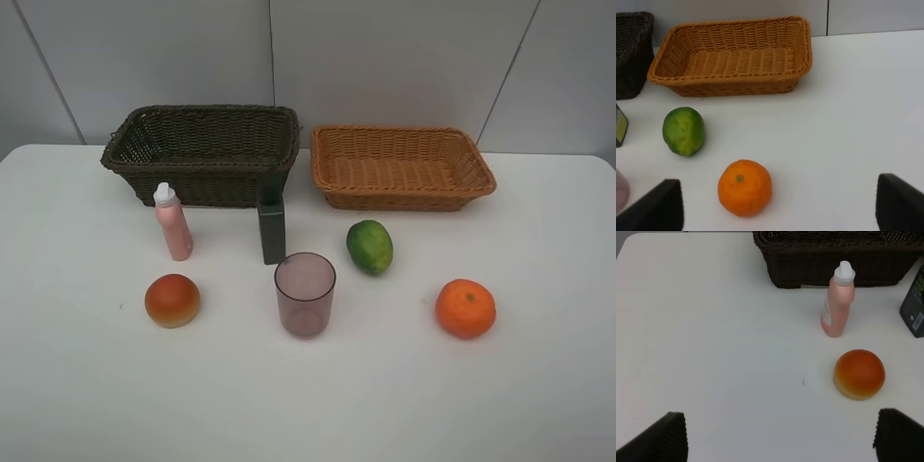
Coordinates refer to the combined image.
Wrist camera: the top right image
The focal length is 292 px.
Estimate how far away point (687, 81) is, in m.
0.508
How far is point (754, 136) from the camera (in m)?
0.491
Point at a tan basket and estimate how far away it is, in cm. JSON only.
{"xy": [732, 57], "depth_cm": 65.4}
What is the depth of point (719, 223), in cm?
39.3
